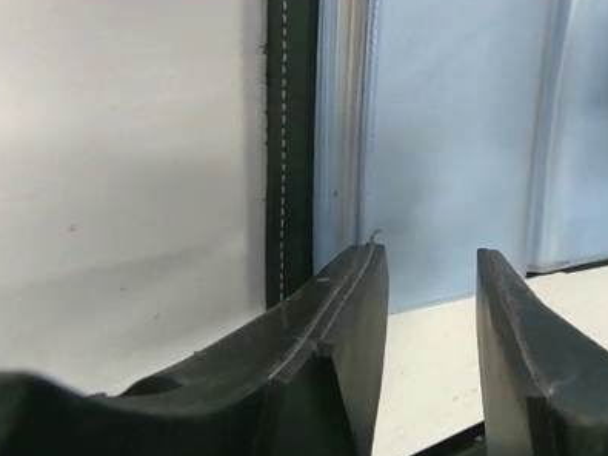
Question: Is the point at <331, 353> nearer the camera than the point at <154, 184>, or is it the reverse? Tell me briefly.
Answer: Closer: the point at <331, 353>

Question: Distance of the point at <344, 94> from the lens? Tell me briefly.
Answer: Estimated at 6.2 inches.

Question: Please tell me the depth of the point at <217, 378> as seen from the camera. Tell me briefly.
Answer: Looks like 3.1 inches.

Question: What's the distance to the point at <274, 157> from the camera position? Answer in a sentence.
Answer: The depth is 6.6 inches.

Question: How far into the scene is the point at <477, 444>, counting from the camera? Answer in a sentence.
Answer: I'd say 9.4 inches.

